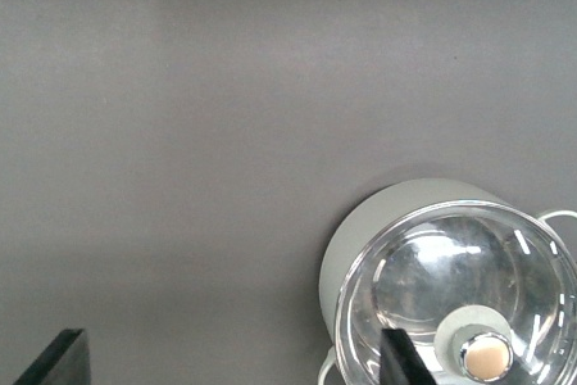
How far does the round knob at <486, 354> lie from the point of view of this shot?
[A] 0.244m
[B] 0.407m
[C] 1.133m
[D] 0.679m
[B] 0.407m
The round knob at <486, 354> width?
[A] 0.045m
[B] 0.010m
[C] 0.021m
[A] 0.045m
